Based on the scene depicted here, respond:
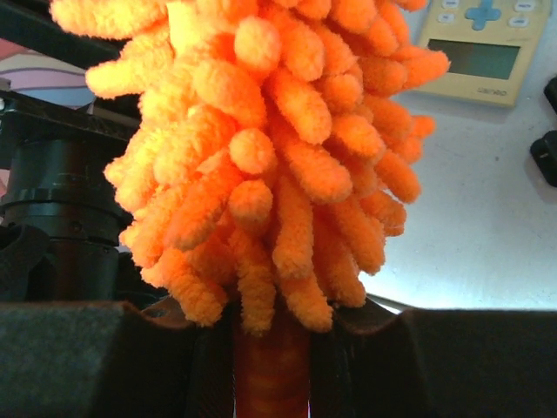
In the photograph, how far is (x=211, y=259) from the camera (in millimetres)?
80

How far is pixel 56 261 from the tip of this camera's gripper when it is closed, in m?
0.105

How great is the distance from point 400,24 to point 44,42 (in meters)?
0.154

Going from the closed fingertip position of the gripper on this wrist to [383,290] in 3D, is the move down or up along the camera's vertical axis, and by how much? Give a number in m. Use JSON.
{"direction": "down", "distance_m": 0.048}

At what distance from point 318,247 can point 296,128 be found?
0.030 m

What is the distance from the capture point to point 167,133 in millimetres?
80

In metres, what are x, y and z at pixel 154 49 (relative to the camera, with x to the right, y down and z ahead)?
(-0.030, -0.040, 0.083)

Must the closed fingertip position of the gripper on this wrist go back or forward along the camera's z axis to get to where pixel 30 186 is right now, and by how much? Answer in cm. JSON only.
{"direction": "forward", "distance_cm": 2.3}

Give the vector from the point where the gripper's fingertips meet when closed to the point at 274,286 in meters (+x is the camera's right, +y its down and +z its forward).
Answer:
(0.001, 0.001, -0.065)

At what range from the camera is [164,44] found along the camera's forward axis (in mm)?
84

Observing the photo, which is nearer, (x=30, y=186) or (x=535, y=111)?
(x=30, y=186)

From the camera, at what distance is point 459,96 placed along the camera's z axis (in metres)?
0.249

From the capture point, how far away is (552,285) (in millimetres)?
234

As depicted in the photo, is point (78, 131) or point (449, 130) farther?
point (449, 130)

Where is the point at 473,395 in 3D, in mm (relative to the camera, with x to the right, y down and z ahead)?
(17, 16, 30)

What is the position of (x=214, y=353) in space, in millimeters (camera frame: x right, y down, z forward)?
(-13, 30, 72)

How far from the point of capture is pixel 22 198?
17.0 cm

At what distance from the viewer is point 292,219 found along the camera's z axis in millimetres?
79

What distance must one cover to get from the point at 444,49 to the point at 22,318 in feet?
0.972

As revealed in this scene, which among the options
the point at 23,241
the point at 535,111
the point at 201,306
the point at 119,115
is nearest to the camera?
the point at 201,306

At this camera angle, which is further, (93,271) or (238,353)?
(93,271)

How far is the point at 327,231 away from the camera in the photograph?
87 mm

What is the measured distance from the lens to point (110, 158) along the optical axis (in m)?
0.192

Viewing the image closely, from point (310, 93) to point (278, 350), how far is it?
0.064m

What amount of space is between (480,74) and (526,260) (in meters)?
0.135

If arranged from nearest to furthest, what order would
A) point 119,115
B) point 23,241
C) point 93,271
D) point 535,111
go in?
point 23,241 < point 93,271 < point 119,115 < point 535,111

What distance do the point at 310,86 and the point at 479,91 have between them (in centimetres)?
22.2
